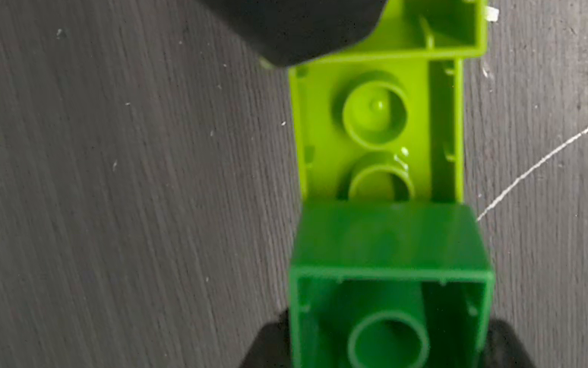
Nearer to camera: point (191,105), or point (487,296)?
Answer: Point (487,296).
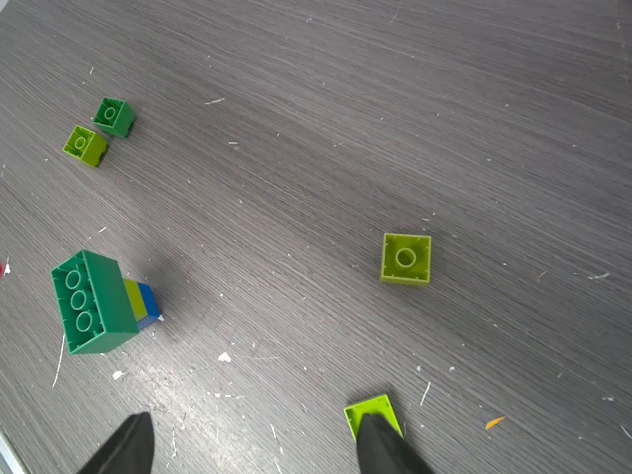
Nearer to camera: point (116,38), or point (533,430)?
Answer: Point (533,430).
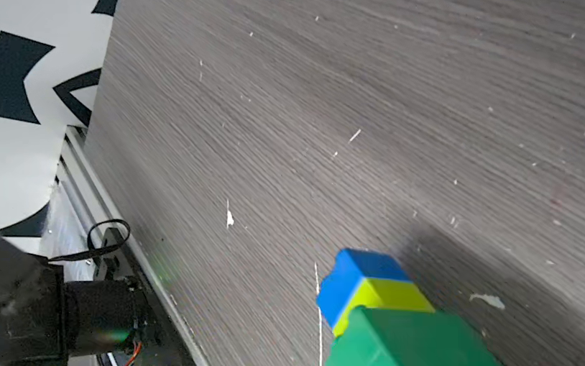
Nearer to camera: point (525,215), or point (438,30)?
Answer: Point (525,215).
